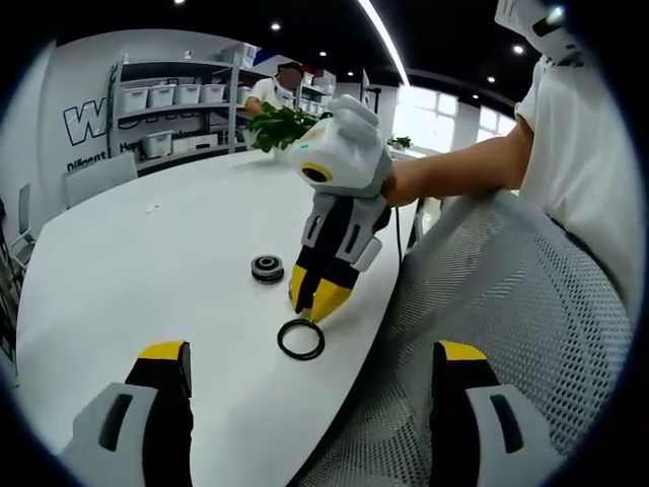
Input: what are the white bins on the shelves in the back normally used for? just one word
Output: storage
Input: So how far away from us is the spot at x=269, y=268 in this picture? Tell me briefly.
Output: 26.6 centimeters, roughly.
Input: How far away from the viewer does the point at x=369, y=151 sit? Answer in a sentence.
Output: It's roughly 15.7 centimeters from the lens.
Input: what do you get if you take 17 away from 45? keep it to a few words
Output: you get 28
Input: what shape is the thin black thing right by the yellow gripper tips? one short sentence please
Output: it's shaped like a round ring with an open middle.
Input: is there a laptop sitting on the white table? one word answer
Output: no
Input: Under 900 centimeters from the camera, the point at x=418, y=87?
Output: yes
